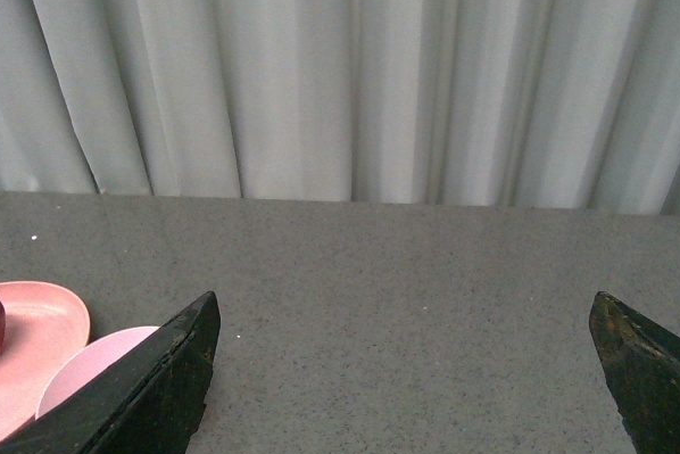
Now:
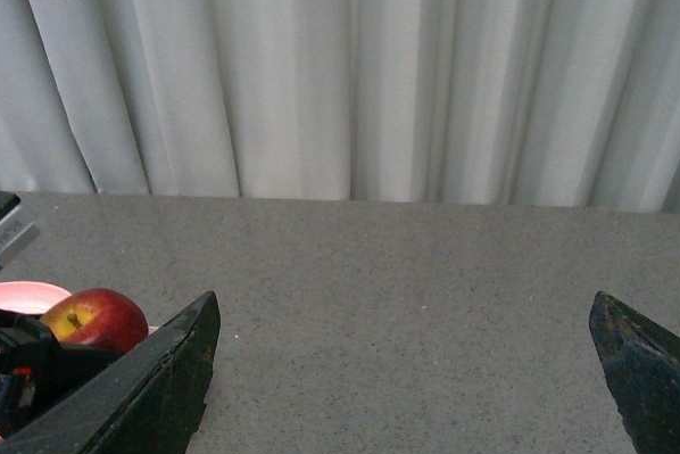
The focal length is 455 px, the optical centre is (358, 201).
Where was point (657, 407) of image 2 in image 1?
on the gripper
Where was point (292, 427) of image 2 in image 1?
[295, 427]
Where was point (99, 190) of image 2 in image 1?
[101, 191]
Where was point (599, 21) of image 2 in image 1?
[600, 23]
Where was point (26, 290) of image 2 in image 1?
[29, 290]
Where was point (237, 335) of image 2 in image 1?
[239, 335]
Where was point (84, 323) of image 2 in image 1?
moved
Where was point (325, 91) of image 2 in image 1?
[327, 92]
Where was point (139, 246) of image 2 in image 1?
[141, 246]
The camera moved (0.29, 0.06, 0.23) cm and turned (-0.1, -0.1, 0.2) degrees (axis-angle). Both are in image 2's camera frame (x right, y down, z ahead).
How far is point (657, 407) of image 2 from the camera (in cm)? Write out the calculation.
In image 1: it moves with the camera, so can't triangulate
Depth ≈ 8.0 cm
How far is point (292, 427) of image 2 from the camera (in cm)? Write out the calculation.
In image 1: (295, 427)
Lens distortion: small
With the camera's turn undone = (295, 427) rotated by (0.1, 0.1, -0.2) degrees = (297, 426)
Parallax in x = 297 − 292 = 5 px, too small to triangulate
Depth ≈ 37.5 cm
